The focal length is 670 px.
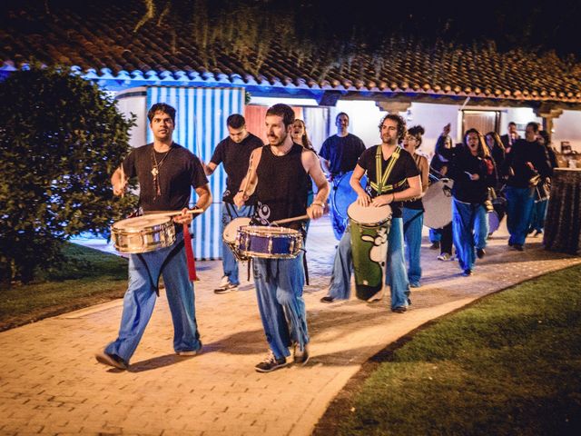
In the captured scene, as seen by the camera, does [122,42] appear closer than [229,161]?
No

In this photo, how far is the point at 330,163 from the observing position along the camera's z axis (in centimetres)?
1088

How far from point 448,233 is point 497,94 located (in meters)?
5.44

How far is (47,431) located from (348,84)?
997 cm

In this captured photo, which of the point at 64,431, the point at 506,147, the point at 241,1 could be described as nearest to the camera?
the point at 64,431

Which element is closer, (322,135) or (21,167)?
(21,167)

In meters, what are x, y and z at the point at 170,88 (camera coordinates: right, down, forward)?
(-2.01, -2.16, 11.21)

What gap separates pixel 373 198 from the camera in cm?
699

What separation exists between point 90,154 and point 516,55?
44.5ft

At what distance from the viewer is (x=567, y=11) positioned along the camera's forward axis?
22.5ft

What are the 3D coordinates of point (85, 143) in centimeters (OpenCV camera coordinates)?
(-252, -91, 826)

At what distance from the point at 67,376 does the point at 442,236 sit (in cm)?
718

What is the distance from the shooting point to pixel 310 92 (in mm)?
14258

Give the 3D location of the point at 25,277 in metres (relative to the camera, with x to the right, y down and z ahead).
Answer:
(-3.44, 0.77, 8.73)

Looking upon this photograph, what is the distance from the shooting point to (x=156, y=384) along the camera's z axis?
5023 mm

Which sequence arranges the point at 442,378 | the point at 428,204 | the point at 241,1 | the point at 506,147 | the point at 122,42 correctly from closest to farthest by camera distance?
the point at 442,378 → the point at 241,1 → the point at 428,204 → the point at 122,42 → the point at 506,147

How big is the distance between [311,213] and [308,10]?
10.7ft

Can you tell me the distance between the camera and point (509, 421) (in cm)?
441

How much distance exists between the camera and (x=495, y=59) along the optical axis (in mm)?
17391

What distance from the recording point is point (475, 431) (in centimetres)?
426

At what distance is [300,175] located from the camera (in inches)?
213

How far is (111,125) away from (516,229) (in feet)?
24.1

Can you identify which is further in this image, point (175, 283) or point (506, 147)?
point (506, 147)
